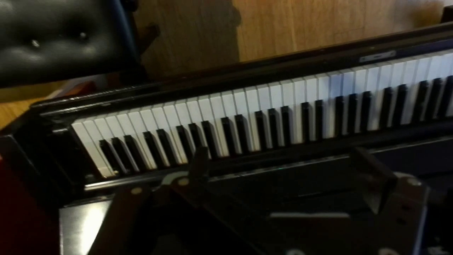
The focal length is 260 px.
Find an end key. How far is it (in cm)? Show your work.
Position in the image: (90, 145)
Opposite edges: (75, 121), (107, 174)
Size in pixels = √((107 - 75)² + (174 - 121)²) = 62 px
Physical size ≈ 13.8 cm
Depth = focal length × physical size / size in pixels = 260 × 13.8 / 62 = 57.9 cm
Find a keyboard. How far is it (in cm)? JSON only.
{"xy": [266, 106], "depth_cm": 52.1}
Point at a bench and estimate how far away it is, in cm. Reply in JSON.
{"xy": [60, 38], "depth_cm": 69.4}
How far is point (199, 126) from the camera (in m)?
0.536
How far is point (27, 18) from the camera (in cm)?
66.6
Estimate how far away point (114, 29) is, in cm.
69.1
